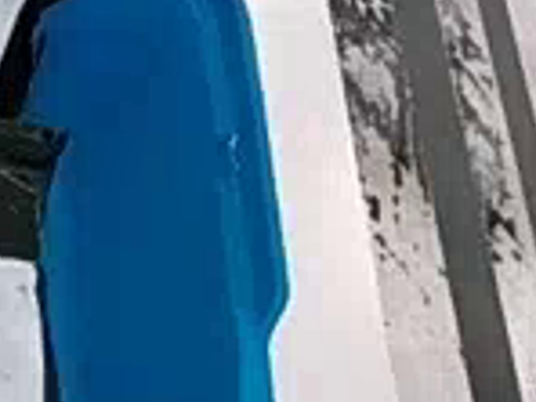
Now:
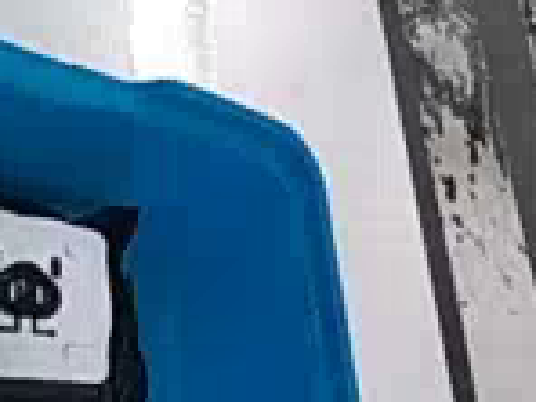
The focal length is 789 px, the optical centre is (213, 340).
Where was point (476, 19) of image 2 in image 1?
[401, 48]
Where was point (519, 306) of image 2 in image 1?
[439, 329]
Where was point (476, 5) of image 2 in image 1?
[401, 34]
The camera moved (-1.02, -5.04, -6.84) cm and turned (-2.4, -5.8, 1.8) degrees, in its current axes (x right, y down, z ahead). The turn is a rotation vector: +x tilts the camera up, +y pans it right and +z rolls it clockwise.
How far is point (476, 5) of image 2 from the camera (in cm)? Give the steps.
Match in image 1: (401, 34)
Lens distortion: small
With the camera's turn undone = (401, 34) rotated by (2.4, 5.8, -1.8) degrees = (481, -22)
Parallax in y = -22 − 5 = -27 px
Pixels from centre = -22 − 340 = -362 px
Depth = (focal length × move down − pixels from centre × move ahead) ÷ parallax = (789 × (-5.04) − (-362) × (-6.84)) ÷ (-27) = (-3976.56 − 2476.08) ÷ (-27) = -6452.64 ÷ (-27) = 239.0 cm
